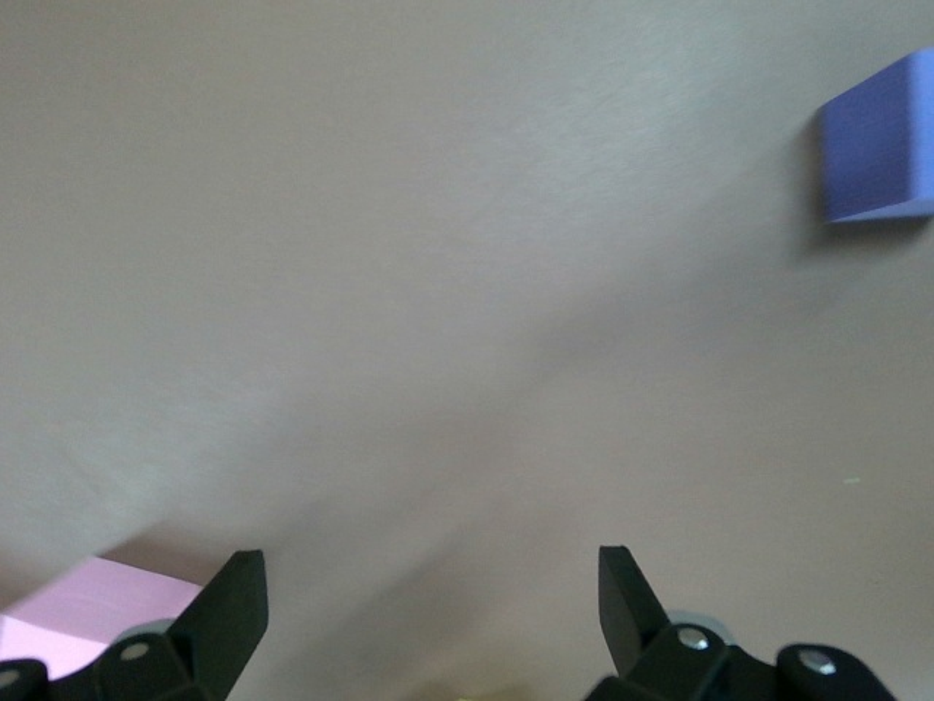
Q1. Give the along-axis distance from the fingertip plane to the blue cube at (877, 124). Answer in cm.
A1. 10.3 cm.

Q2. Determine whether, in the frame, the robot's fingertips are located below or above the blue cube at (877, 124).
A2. Below.

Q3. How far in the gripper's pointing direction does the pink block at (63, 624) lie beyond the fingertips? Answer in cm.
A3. 8.7 cm.

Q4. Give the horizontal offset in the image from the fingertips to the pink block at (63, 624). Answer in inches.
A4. 6.9 in left.

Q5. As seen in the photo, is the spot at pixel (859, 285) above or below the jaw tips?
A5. Above.

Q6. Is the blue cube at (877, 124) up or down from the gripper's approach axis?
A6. Up.

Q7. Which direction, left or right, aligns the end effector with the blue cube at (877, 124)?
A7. Right.

